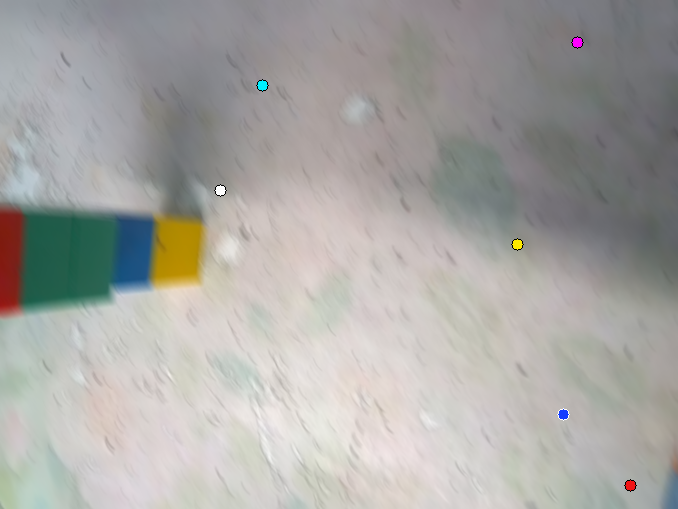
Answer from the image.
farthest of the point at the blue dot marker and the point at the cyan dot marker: the point at the cyan dot marker
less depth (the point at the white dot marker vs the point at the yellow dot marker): the point at the yellow dot marker
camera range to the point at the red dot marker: 8 inches
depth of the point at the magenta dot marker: 8 inches
